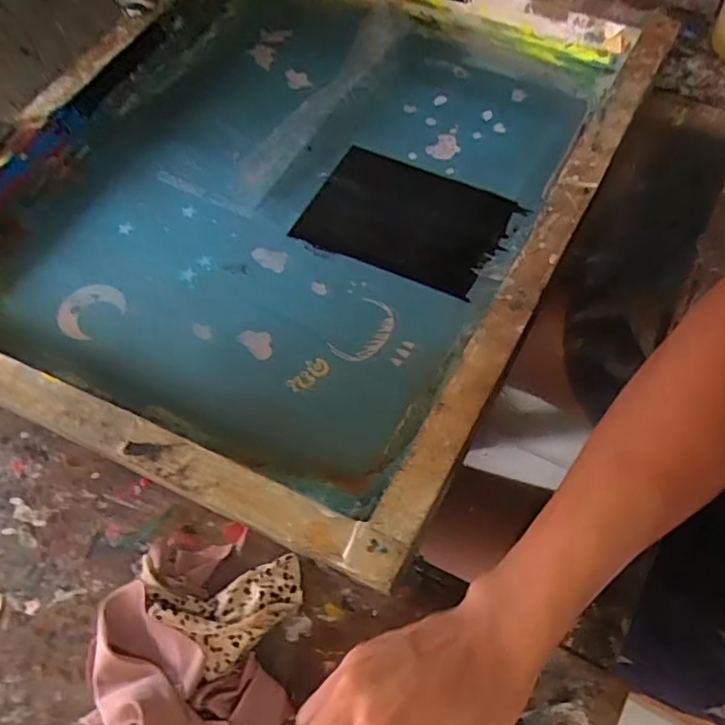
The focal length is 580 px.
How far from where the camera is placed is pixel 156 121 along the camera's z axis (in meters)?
0.590

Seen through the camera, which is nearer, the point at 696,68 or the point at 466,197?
the point at 466,197

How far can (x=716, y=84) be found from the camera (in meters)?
0.548

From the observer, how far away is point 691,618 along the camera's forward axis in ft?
1.177

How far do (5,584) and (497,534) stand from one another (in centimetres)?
33.9

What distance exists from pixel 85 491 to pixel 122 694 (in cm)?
14.8

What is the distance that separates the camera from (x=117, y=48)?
23.16 inches

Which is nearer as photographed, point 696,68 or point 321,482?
point 321,482

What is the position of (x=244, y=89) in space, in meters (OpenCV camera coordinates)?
(-0.101, -0.237, 0.600)

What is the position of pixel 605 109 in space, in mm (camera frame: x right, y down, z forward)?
(199, -194, 488)

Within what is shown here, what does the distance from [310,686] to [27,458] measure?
25.1 cm

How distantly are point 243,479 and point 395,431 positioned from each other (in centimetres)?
10.8

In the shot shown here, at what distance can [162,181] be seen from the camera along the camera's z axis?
54.5 cm

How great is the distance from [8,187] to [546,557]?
0.500 metres

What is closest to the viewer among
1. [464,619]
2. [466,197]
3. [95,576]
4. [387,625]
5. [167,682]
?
[464,619]

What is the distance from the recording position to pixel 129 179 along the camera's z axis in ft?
1.791

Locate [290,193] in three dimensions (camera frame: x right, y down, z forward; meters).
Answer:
(-0.055, -0.133, 0.532)

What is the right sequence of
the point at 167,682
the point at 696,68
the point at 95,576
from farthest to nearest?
the point at 696,68 > the point at 95,576 > the point at 167,682

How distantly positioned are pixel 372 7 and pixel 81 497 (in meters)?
0.531

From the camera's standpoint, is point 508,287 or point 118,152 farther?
point 118,152

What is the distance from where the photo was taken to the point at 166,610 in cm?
31.0

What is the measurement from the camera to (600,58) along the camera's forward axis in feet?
1.864

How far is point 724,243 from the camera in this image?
0.459 metres
